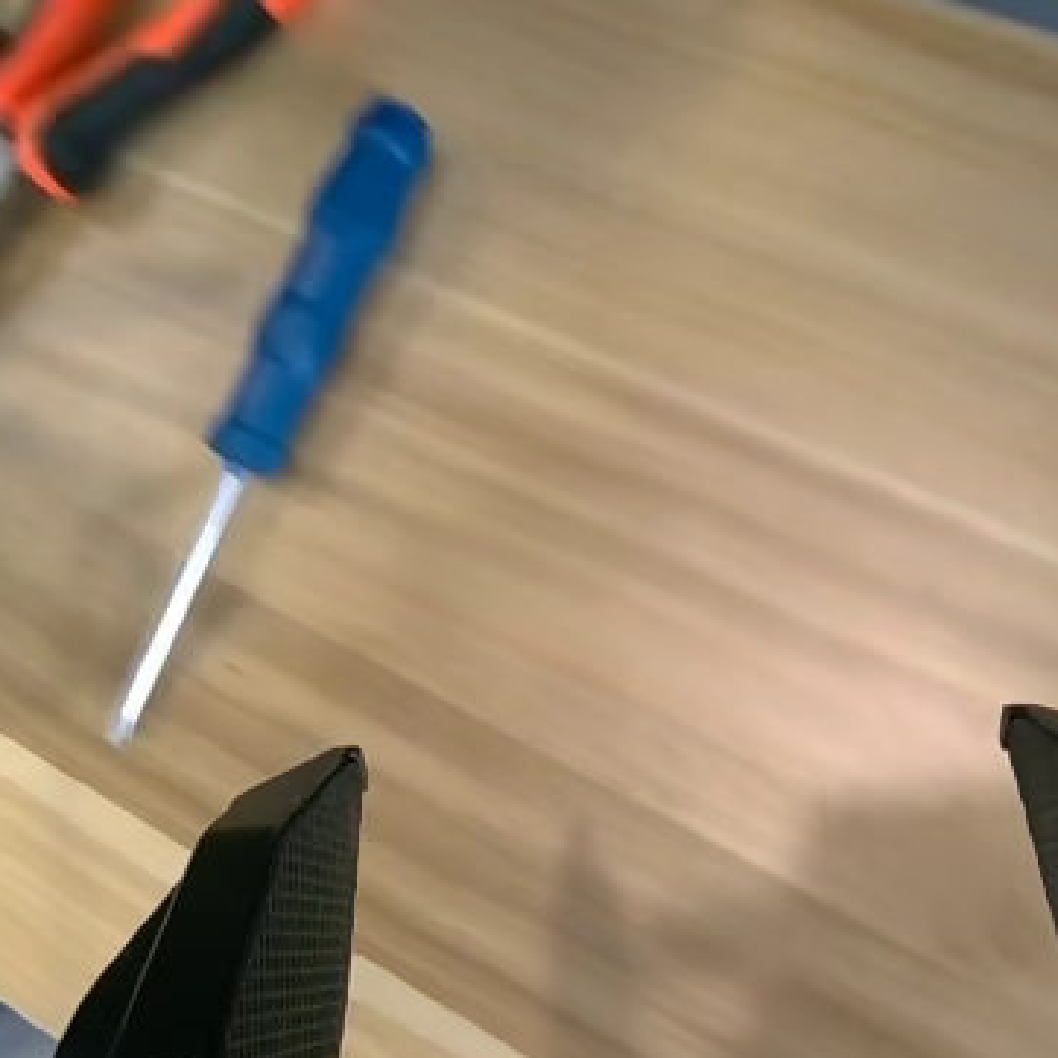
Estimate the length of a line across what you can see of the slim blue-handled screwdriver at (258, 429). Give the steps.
Actual size ≈ 15.9 cm
Endpoints: (114, 740), (408, 106)
Apparent size = √((408 − 114)² + (740 − 106)²) = 699 px
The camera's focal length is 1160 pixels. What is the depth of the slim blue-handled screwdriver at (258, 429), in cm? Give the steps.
Depth = focal length × actual size ÷ apparent size = 1160 × 15.9 ÷ 699 = 26.4 cm
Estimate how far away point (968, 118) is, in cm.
23.6
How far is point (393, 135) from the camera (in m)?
0.254
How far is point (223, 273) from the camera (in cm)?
27.5
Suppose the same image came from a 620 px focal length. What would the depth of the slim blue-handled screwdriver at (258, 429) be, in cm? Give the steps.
Depth = focal length × actual size ÷ apparent size = 620 × 15.9 ÷ 699 = 14.1 cm
